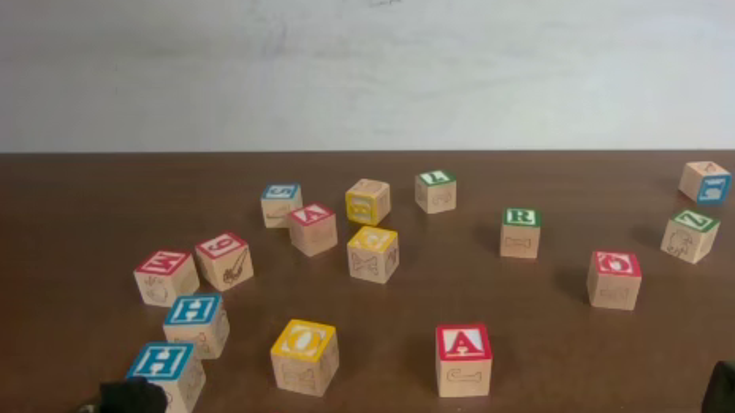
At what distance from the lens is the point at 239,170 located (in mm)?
611

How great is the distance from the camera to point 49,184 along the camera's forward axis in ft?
1.980

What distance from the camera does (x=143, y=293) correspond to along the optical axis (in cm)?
39.2

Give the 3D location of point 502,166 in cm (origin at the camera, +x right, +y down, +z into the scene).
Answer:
(15.5, -4.5, 57.8)

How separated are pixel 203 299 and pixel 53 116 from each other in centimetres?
44.9

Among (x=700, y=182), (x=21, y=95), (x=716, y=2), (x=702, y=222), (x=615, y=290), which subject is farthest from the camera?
(x=21, y=95)

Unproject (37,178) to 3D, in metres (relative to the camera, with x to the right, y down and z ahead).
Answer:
(-0.371, -0.032, 0.618)

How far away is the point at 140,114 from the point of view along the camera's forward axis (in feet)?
2.134

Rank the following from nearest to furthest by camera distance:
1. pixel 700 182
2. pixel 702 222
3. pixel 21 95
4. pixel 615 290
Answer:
pixel 615 290
pixel 702 222
pixel 700 182
pixel 21 95

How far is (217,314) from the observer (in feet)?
1.128

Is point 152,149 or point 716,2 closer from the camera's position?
point 716,2

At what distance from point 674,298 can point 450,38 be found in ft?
1.152

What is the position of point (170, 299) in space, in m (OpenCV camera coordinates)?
(-0.143, 0.069, 0.388)

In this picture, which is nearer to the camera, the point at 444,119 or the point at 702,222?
the point at 702,222

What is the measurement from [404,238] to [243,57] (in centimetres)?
29.7

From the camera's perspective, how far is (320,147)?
0.646 m

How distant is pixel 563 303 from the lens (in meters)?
0.368

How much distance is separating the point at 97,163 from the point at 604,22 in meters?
0.604

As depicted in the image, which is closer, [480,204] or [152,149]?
[480,204]

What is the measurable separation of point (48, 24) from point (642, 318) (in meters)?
0.668

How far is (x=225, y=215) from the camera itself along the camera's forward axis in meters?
0.513

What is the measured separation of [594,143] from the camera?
602 mm

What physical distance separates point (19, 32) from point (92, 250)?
31.1 cm
